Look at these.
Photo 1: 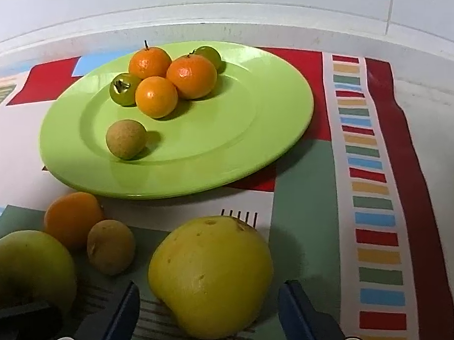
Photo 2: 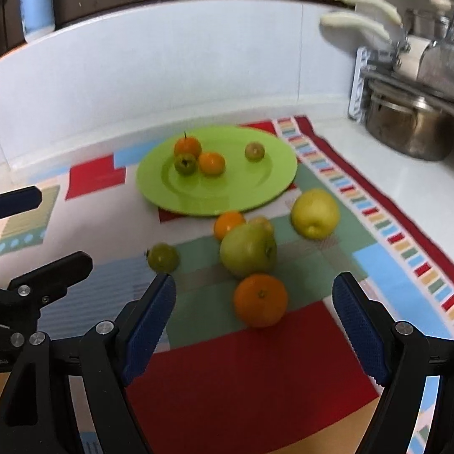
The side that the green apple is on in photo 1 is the left.
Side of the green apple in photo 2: right.
